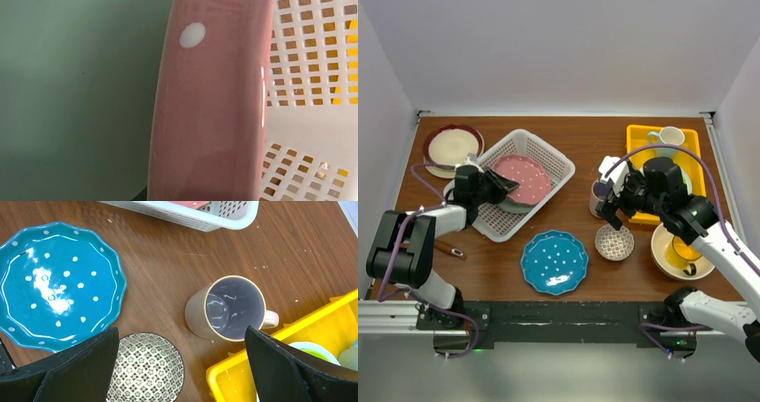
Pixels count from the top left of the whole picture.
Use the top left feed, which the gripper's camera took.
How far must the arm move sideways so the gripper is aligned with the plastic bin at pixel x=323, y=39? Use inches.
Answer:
right: 3.2in
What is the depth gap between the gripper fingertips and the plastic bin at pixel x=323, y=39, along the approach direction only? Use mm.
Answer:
121mm
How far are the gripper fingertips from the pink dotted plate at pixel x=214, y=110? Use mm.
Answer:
84mm
